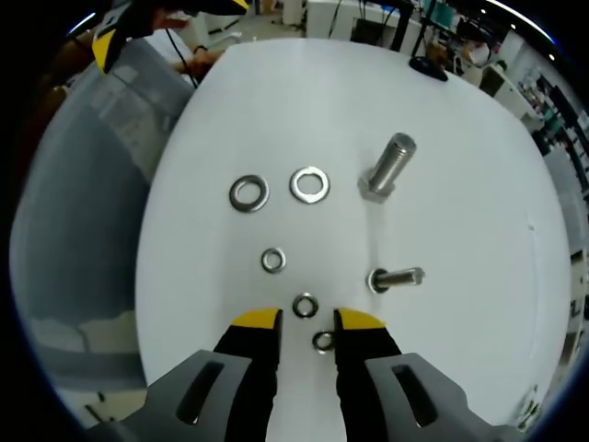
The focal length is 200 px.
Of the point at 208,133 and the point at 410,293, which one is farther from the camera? The point at 208,133.
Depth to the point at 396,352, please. 64 mm.
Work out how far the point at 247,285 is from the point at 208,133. 176 mm.
